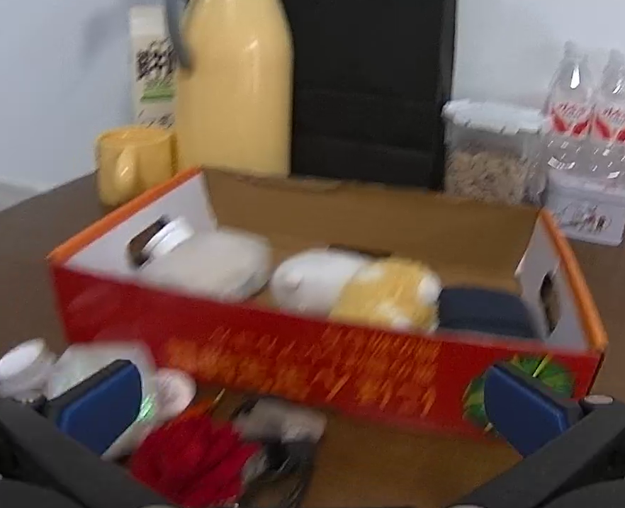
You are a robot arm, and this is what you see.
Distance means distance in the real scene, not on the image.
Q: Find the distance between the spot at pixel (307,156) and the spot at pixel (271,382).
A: 452 millimeters.
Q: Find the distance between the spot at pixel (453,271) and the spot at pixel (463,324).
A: 147 millimeters.
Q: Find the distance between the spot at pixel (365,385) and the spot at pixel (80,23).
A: 945 millimeters.
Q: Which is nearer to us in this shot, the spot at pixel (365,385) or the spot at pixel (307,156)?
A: The spot at pixel (365,385).
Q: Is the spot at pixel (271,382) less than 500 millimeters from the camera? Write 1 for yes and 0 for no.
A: 1
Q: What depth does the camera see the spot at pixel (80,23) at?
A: 897 millimeters.
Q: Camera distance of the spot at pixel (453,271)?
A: 473 millimeters.
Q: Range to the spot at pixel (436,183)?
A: 653 millimeters.
